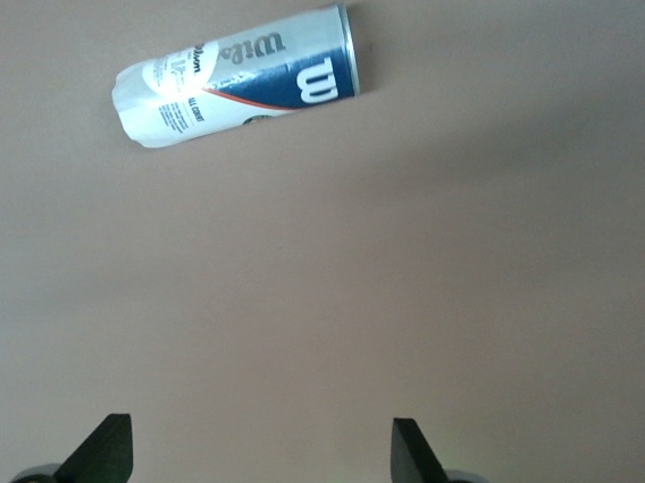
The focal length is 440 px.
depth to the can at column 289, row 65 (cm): 35
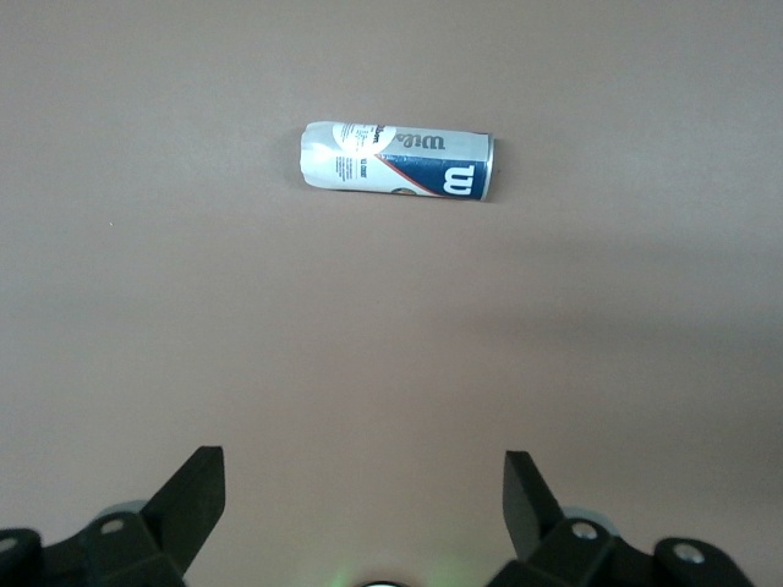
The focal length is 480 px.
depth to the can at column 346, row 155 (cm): 52
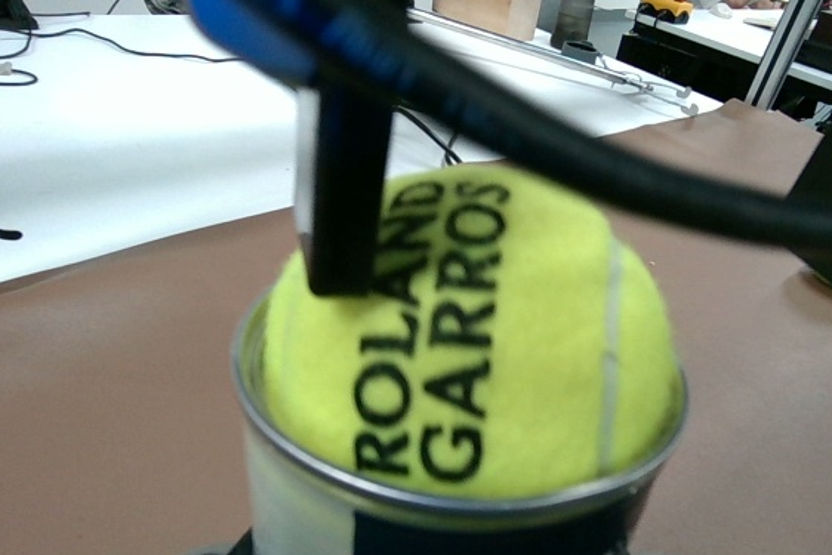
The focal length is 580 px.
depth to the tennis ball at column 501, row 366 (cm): 7
